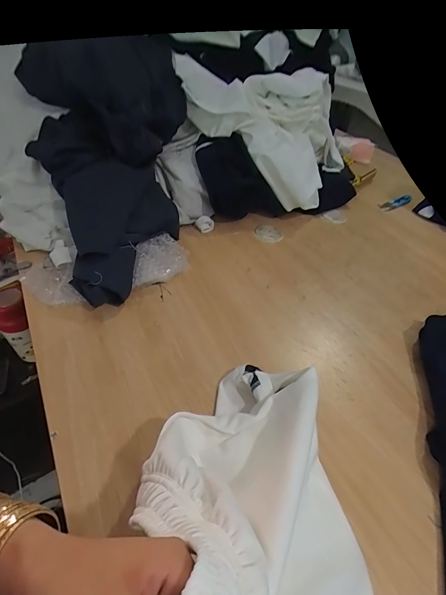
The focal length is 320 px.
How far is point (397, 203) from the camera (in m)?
0.84
